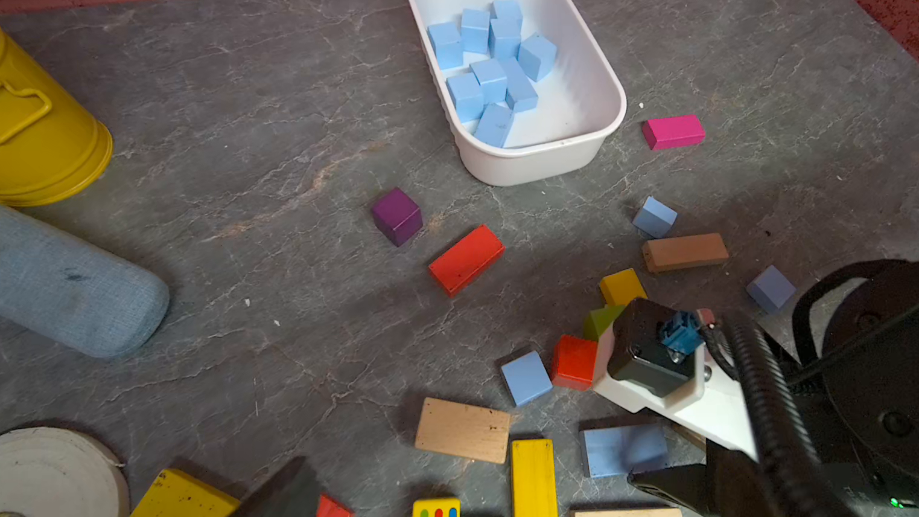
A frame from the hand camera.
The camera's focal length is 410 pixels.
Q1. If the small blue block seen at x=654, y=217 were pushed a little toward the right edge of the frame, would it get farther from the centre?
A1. Yes

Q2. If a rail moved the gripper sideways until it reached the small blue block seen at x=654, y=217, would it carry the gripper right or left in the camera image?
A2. Right

